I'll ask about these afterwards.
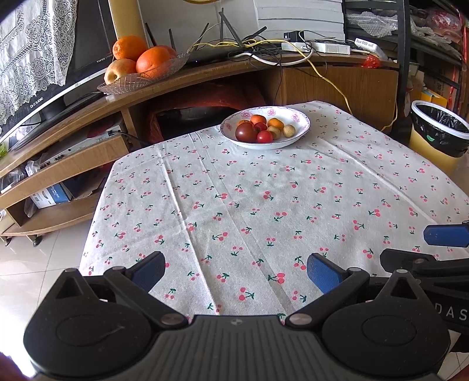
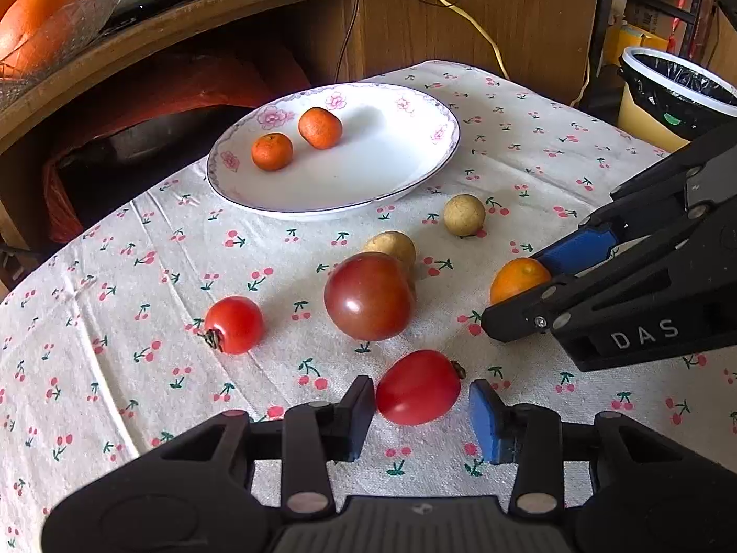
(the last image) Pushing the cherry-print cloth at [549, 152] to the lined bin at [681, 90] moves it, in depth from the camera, farther
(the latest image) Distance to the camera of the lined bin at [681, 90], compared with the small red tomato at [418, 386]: farther.
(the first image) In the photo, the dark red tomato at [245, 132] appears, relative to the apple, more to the right.
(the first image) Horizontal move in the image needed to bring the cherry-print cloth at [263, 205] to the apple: left.
